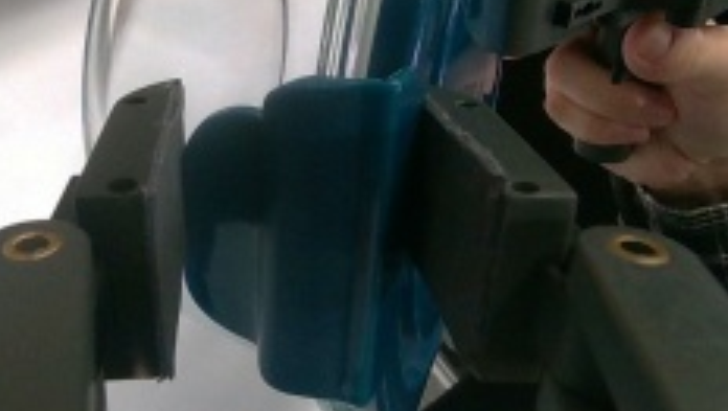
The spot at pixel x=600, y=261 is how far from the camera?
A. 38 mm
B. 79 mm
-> B
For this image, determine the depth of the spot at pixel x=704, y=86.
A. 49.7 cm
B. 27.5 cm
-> B
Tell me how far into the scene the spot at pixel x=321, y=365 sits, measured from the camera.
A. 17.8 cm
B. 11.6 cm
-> B
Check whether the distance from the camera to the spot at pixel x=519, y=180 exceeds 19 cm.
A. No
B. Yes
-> A
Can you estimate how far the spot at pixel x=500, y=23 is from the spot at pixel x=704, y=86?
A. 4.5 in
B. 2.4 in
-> A
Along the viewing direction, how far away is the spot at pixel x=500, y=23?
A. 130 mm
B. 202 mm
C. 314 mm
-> B
